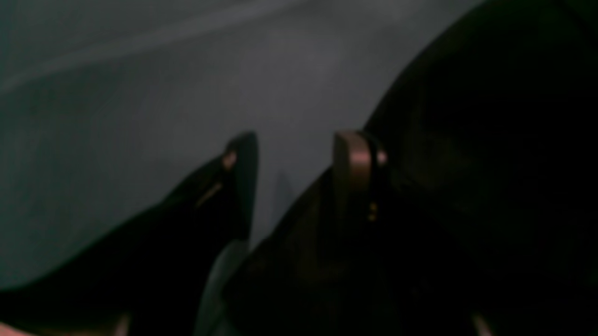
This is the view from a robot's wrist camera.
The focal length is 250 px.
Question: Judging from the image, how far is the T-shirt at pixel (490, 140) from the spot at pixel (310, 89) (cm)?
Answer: 9.0 cm

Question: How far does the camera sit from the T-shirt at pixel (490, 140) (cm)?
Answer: 12.0 cm

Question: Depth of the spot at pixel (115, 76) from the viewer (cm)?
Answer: 13.6 cm

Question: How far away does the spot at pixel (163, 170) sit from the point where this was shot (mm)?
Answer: 136 mm

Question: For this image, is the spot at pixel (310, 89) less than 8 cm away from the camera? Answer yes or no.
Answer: no

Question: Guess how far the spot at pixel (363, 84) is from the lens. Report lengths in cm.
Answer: 13.0 cm

